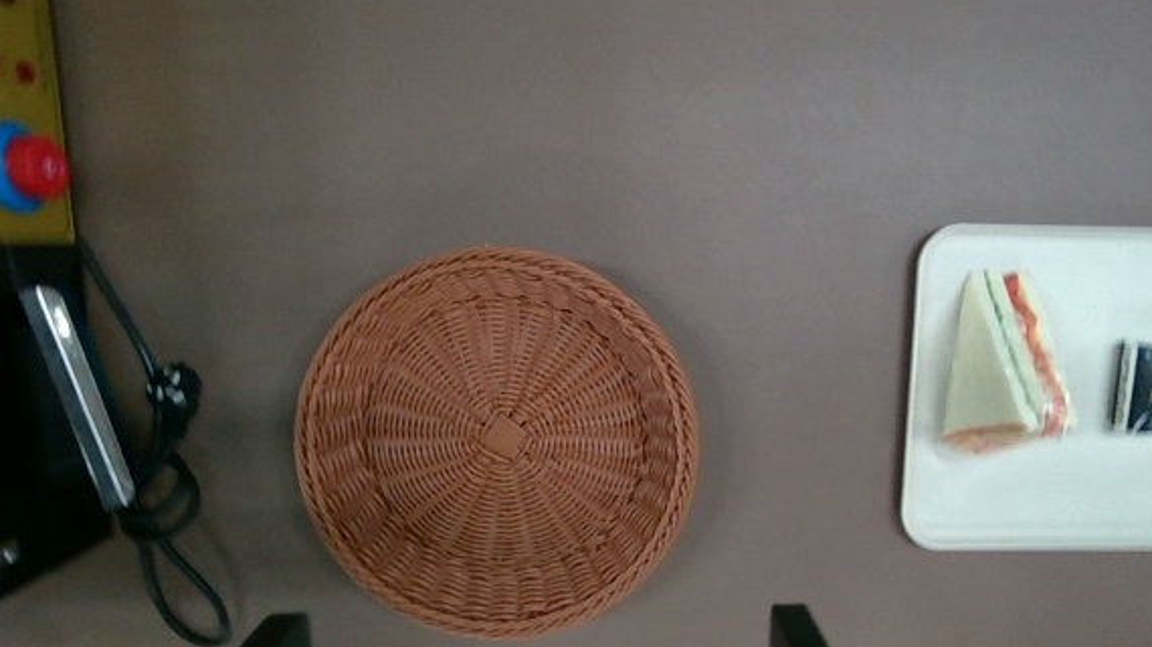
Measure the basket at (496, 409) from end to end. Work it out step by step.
True size: about 29.0 cm
Edges: (296, 442), (696, 442)
Size in pixels = 696 - 296 = 400 px
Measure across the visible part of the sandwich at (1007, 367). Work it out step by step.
True size: about 14.0 cm
Edges: (1007, 273), (1007, 445)
Size in pixels = 445 - 273 = 172 px
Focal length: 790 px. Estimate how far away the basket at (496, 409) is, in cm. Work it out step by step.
Depth = focal length * true size / size in pixels = 790 * 29.0 / 400 = 57.3 cm
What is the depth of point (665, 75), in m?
0.594
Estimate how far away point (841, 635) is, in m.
0.666
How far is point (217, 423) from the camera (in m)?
0.613
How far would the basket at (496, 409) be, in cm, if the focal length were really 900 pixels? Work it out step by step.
Depth = focal length * true size / size in pixels = 900 * 29.0 / 400 = 65.2 cm
